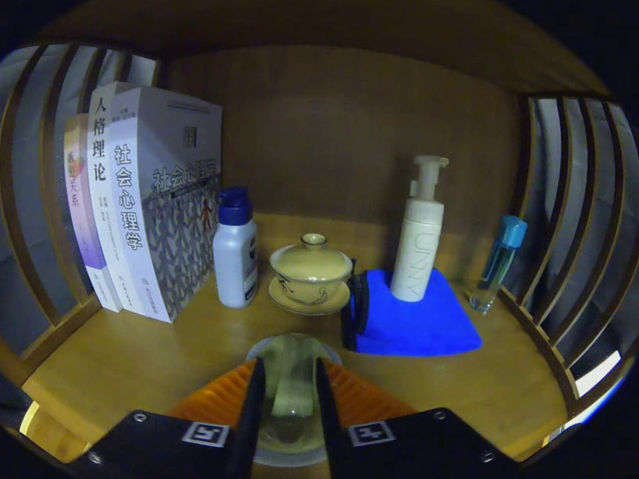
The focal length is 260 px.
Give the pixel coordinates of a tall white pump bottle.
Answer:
(419, 232)

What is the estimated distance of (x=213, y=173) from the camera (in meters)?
0.28

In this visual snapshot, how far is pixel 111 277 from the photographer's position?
18.8 cm

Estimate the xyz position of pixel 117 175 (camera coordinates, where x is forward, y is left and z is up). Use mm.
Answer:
(146, 153, 61)

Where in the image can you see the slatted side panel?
[15, 198]

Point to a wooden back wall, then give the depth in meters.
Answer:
(360, 127), 0.281 meters

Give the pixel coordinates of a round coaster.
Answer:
[292,459]

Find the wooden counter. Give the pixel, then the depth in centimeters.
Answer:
[148, 362], 15.8 centimeters

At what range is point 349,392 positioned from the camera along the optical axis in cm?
9.3

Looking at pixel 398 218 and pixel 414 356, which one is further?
pixel 398 218

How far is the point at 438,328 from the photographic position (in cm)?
21.8

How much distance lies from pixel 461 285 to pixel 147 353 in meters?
0.41

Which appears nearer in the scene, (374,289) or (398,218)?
(374,289)

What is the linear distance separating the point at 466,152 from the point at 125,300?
0.46 metres

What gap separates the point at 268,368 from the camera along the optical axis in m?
0.13

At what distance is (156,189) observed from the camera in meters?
0.17

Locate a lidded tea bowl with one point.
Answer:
[310,269]

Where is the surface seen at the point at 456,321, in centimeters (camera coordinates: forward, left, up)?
(22.6, -14.5, -9.4)

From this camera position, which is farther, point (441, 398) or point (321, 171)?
point (321, 171)

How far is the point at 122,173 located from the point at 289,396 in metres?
0.21

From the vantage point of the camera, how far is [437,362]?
0.649 feet

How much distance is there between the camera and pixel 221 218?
0.701ft

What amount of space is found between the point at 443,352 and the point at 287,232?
25.1 cm
